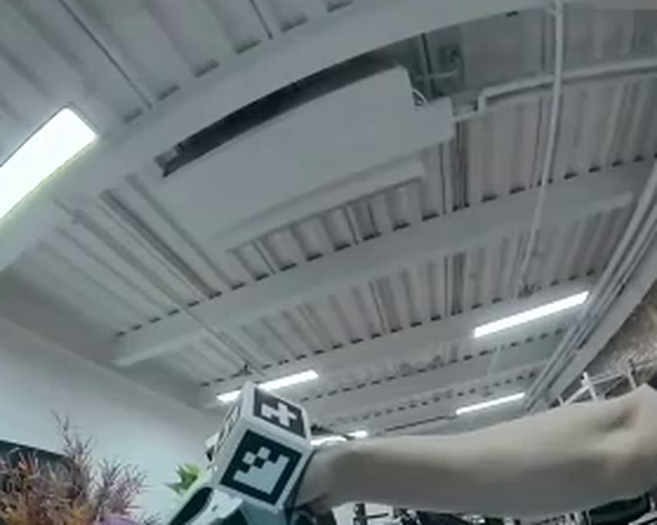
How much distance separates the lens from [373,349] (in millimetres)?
5189

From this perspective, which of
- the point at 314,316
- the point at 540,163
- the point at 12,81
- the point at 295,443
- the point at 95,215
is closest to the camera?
the point at 295,443

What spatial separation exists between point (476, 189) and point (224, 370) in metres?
4.132

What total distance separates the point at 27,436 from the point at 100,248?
1.957 meters

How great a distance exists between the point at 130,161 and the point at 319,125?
1147 mm

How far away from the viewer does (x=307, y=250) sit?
3.644m

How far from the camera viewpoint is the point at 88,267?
9.895 ft

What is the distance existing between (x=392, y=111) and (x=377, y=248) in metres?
1.590

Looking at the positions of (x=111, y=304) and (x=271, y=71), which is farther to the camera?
(x=111, y=304)

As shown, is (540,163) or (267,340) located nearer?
(540,163)

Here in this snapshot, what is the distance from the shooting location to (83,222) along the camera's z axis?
2.670 meters

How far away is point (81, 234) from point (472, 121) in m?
3.357

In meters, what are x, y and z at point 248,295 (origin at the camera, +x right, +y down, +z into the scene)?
(-0.844, 0.331, 3.734)

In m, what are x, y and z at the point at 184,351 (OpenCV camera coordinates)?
(-1.960, 1.165, 4.489)

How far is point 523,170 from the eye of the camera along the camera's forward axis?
3374 mm

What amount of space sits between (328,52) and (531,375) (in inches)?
254.32

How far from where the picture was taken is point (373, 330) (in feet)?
16.856

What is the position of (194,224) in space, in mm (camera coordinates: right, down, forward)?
(-939, -300, 2485)

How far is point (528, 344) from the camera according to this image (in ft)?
19.724

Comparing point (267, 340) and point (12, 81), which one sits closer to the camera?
point (12, 81)

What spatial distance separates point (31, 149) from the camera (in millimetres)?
1457

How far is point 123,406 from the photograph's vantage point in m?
3.610

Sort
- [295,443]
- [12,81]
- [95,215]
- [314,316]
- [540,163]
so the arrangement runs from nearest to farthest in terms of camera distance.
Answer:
[295,443], [12,81], [95,215], [540,163], [314,316]
